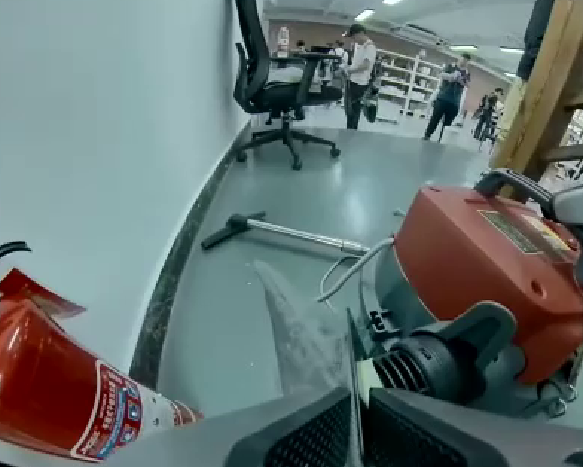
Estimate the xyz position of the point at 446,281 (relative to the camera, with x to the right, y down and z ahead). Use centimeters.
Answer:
(10.6, 3.0, 12.7)

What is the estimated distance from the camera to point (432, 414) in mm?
48

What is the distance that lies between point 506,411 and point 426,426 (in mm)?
161

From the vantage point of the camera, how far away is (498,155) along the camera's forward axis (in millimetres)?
671

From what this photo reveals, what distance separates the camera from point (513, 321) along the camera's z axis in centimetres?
6.9

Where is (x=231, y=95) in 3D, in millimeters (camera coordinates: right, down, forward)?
(-422, -896, 1454)

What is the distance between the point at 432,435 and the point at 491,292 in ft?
0.327

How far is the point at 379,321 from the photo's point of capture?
182 millimetres

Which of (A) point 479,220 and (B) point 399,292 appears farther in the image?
(B) point 399,292

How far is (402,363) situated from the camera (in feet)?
0.337

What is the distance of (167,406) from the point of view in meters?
0.275

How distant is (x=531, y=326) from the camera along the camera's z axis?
0.246ft

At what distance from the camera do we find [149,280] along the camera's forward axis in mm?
547

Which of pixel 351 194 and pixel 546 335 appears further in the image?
pixel 351 194

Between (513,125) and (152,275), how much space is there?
1.298m

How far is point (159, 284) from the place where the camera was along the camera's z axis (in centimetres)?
57.1

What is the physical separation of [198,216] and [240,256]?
27.6 cm

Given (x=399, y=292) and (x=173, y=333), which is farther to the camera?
(x=173, y=333)

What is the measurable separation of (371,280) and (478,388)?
0.533 feet

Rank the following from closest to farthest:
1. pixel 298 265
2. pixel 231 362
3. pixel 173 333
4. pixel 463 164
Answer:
pixel 231 362, pixel 173 333, pixel 298 265, pixel 463 164

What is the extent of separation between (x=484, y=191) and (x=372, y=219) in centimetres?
77.1

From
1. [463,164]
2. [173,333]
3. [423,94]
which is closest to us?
[173,333]

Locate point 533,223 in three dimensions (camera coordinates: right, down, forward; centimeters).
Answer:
(24.9, -2.6, 15.3)
